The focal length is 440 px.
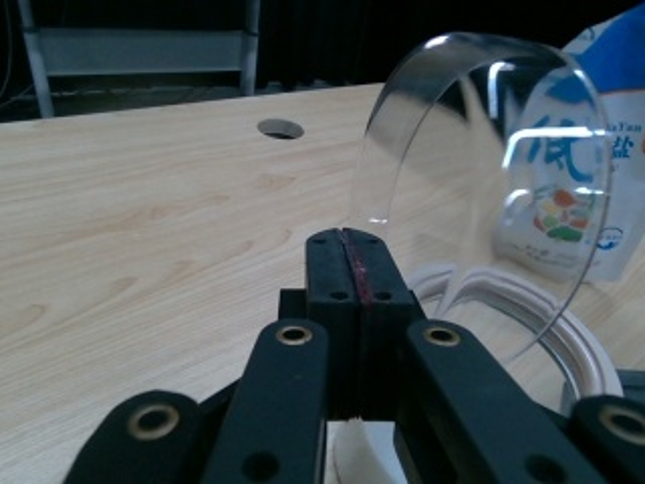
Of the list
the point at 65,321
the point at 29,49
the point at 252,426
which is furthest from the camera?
the point at 29,49

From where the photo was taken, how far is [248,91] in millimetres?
1713

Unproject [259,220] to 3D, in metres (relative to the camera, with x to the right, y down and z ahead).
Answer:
(-0.049, -0.016, 0.332)

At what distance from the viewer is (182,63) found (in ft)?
5.06

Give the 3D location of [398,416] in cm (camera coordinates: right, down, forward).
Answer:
(1.4, 3.2, 8.1)

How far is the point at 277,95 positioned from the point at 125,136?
7.96 inches

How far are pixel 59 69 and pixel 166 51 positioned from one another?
0.35 metres

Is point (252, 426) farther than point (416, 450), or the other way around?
point (416, 450)

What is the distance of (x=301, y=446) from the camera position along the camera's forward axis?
49mm

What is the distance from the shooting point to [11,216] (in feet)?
0.93

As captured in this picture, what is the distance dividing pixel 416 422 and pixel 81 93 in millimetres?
1705

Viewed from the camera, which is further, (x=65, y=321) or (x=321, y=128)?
(x=321, y=128)

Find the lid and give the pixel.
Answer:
(476, 152)

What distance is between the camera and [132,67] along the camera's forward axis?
1.46 metres

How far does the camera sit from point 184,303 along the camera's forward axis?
0.840 ft

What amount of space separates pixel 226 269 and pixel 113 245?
0.08 meters

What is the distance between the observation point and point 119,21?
1409mm

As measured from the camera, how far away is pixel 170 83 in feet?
5.31
